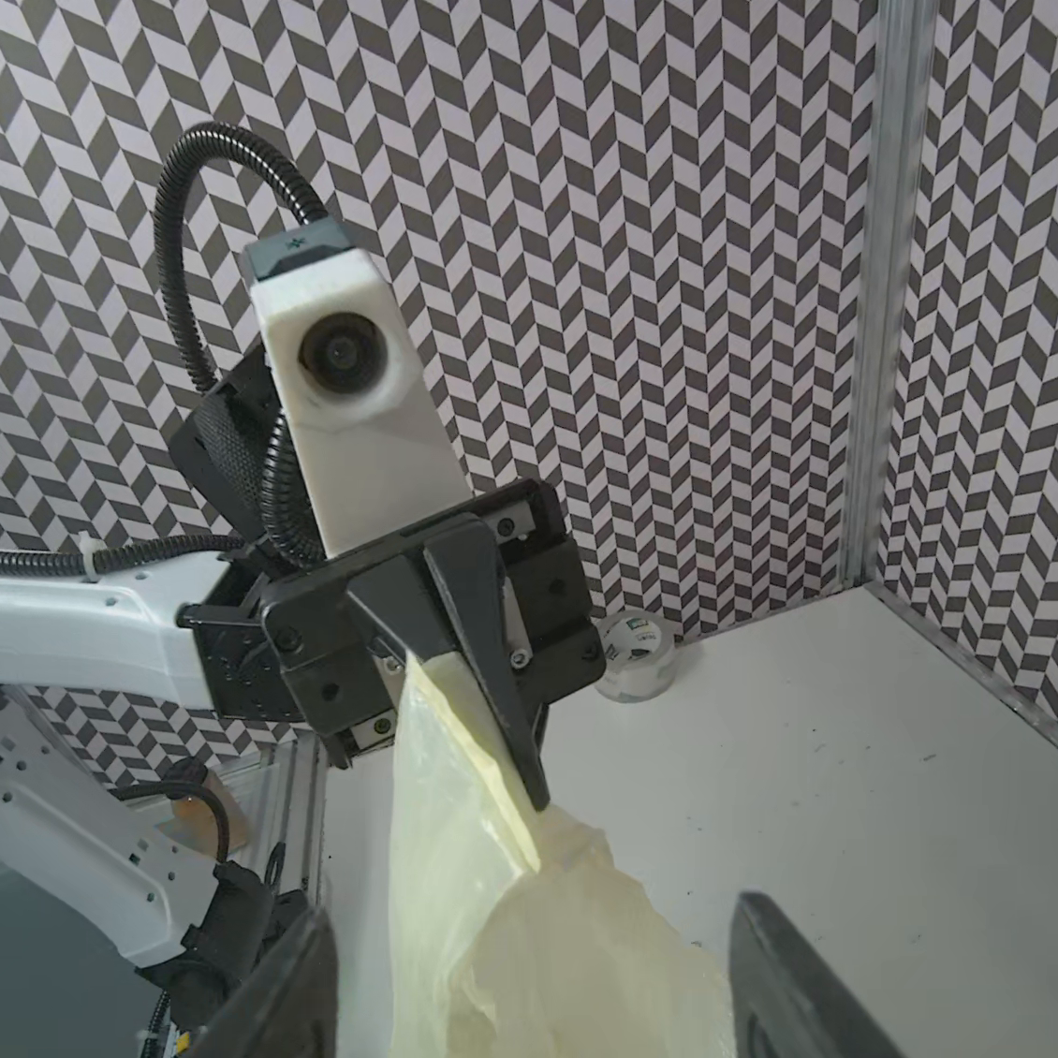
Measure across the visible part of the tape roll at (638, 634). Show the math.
True size: about 10.8 cm
Opposite edges: (635, 701), (638, 611)
Apparent size = sqrt((638 - 635)^2 + (701 - 611)^2) = 90 px
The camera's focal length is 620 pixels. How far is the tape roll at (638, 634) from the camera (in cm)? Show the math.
Depth = focal length * true size / apparent size = 620 * 10.8 / 90 = 74.4 cm
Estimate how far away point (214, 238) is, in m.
0.533
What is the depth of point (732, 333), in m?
0.670
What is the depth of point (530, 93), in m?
0.530
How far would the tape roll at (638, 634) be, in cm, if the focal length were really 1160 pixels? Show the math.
Depth = focal length * true size / apparent size = 1160 * 10.8 / 90 = 139.2 cm
